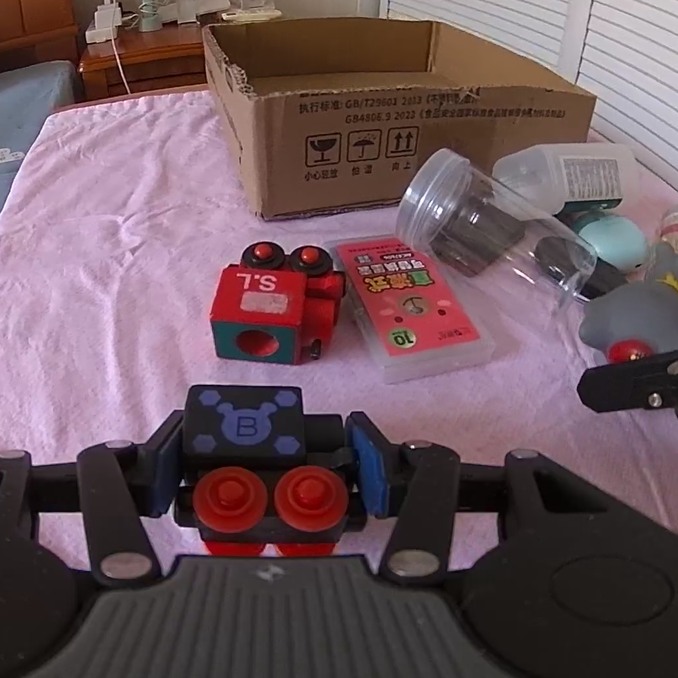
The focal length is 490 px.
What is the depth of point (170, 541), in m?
0.15
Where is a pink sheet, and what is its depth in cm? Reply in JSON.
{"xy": [91, 258], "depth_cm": 26.0}
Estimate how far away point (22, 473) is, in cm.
8.2
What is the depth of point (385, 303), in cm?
21.6
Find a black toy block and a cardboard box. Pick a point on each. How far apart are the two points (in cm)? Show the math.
Black toy block: at (256, 456), depth ≈ 12.3 cm
Cardboard box: at (406, 128), depth ≈ 25.7 cm
Difference across the image ≈ 16.2 cm
Depth difference = 25.7 − 12.3 = 13.4 cm
Total distance = √(difference across the image² + depth difference²) = √(16.2² + 13.4²) = 21.0 cm
